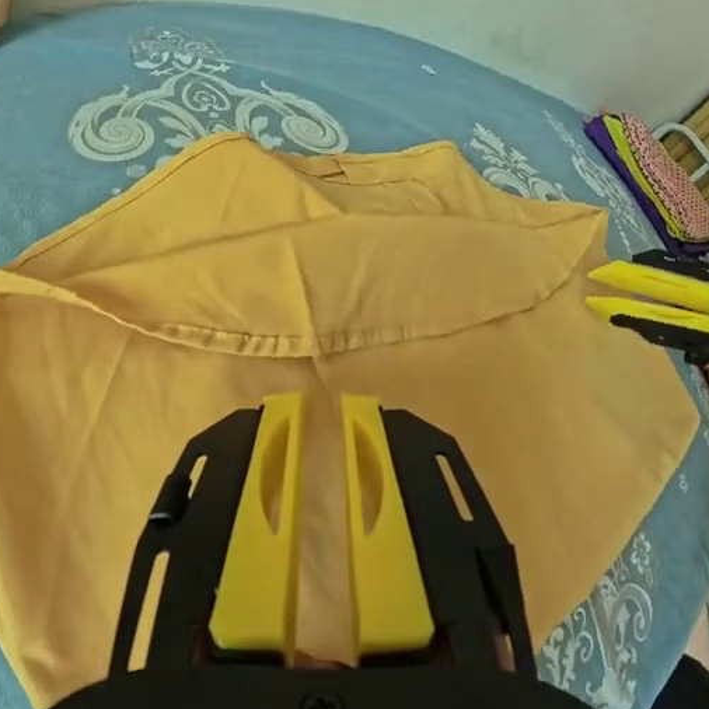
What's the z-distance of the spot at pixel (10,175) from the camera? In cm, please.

21.6

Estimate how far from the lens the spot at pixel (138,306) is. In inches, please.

7.7

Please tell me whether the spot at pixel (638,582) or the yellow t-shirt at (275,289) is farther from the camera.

spot at pixel (638,582)

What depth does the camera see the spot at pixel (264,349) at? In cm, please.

21.7

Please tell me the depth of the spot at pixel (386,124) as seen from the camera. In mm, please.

429

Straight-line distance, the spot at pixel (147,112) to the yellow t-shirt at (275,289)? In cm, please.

24.2

